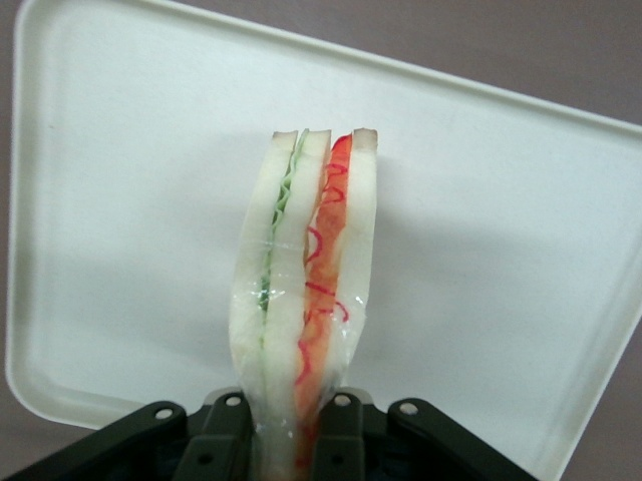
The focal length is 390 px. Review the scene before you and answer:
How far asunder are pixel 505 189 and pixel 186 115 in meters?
0.189

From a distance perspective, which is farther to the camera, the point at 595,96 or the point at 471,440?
the point at 595,96

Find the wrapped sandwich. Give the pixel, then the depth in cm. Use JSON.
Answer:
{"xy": [301, 281], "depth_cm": 12.5}

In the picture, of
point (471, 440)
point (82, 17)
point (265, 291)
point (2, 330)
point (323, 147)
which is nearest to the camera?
point (471, 440)

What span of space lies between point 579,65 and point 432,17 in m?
0.085

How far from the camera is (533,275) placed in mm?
243

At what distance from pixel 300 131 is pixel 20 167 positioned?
0.165 meters

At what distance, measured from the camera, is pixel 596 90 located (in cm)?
21.5

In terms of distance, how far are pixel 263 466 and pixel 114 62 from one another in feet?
0.706

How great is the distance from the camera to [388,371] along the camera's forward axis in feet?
0.855

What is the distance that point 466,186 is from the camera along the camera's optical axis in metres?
0.228

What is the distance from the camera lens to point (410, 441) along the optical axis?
10.0 cm

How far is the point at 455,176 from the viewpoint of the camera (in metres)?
0.227

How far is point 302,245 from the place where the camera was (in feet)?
0.427

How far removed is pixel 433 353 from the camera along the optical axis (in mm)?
257

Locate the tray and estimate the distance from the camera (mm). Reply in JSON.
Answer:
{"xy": [502, 261], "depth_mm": 240}

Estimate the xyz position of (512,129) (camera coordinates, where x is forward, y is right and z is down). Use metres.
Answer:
(0.220, 0.107, -0.066)

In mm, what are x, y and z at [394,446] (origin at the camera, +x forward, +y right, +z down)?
(104, 19, 54)

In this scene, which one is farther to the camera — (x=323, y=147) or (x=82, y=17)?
(x=82, y=17)
